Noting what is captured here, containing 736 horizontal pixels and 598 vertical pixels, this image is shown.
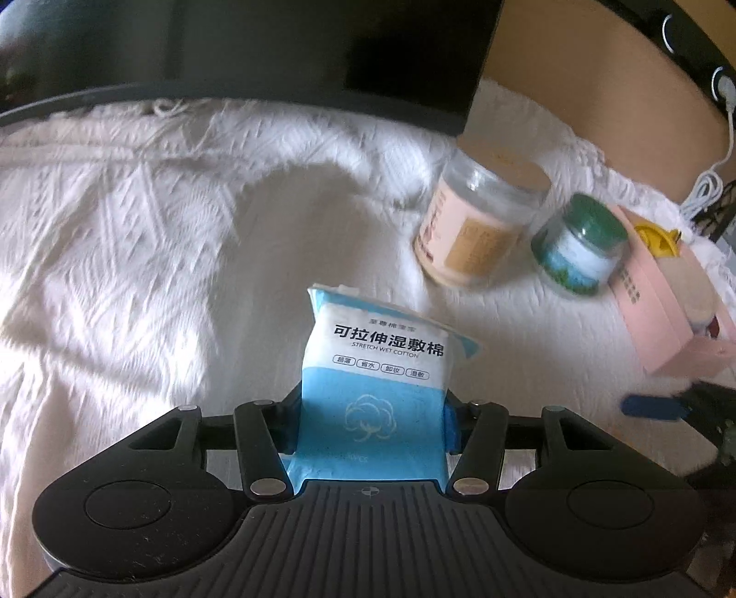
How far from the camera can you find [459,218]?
21.6 centimetres

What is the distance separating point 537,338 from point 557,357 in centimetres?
2.3

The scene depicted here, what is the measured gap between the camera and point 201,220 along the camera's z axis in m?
0.187

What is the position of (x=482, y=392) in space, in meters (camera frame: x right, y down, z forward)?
(0.072, 0.056, 0.206)

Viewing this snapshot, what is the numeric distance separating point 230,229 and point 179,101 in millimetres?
184

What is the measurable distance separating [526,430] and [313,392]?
0.070 meters

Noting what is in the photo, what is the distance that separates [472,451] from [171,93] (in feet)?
1.073

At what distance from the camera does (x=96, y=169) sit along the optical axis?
184 millimetres

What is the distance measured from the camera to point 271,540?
0.147 ft

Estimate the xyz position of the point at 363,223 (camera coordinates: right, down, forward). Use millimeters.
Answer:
(-5, -66, 277)

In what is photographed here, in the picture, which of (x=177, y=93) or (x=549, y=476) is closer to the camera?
(x=549, y=476)

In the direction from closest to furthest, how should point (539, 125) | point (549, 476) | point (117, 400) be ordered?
point (549, 476) → point (117, 400) → point (539, 125)

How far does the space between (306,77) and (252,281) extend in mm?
166

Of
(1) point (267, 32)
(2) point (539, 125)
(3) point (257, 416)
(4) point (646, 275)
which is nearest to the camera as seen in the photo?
(3) point (257, 416)

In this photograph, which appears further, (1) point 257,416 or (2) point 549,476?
(1) point 257,416

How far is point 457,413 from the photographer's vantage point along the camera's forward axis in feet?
0.342

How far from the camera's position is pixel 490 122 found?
12.48 inches

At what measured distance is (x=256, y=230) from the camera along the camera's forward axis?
207mm

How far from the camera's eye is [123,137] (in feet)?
0.757

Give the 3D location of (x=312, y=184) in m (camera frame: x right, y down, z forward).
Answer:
(-0.046, -0.096, 0.265)

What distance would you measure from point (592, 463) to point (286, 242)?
214 millimetres

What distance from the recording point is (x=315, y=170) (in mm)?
274

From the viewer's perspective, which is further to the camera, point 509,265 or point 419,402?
point 509,265
